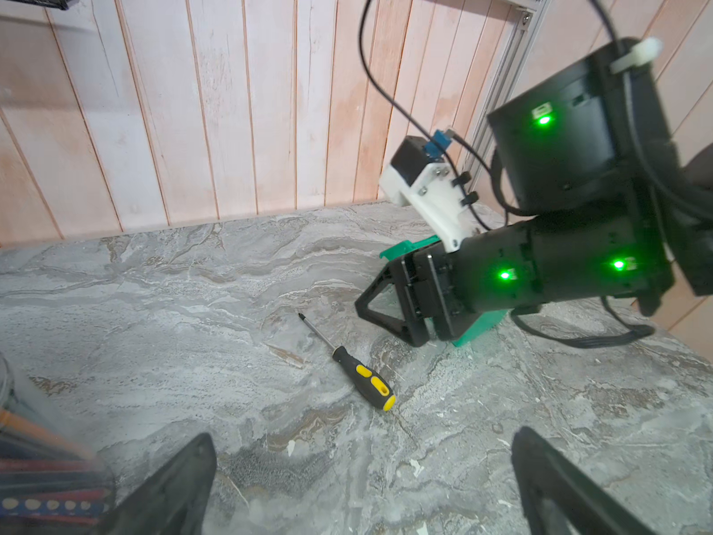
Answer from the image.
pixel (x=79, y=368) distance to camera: 11.7 inches.
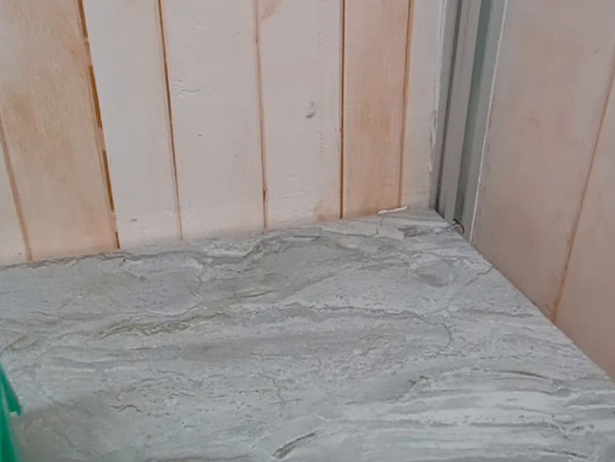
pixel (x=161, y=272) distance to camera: 18.5 inches.
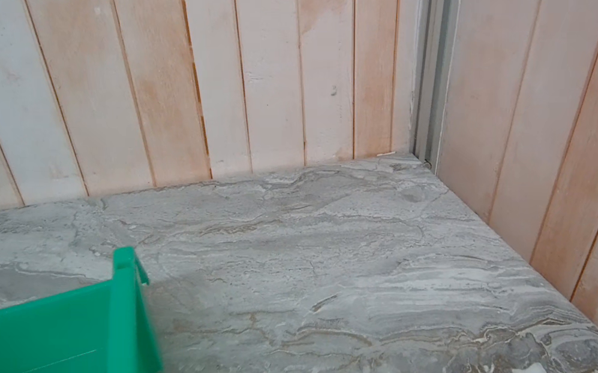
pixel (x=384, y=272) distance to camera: 13.2 inches.
